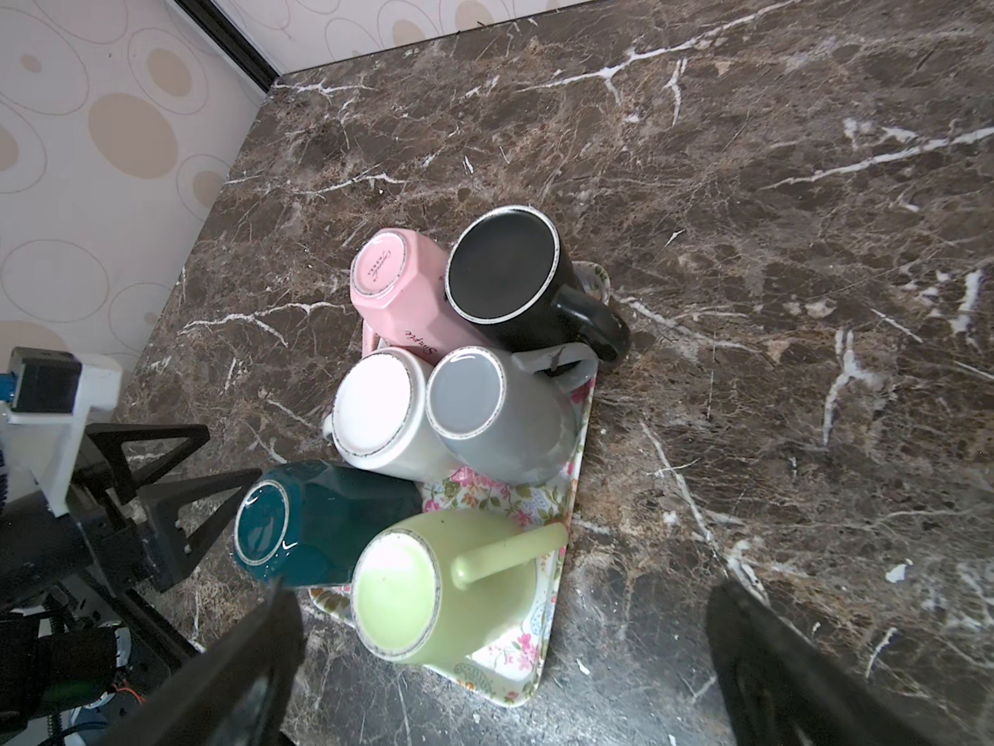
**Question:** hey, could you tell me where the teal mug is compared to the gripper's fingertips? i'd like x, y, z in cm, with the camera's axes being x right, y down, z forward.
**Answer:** [-12.0, 3.8, 16.1]

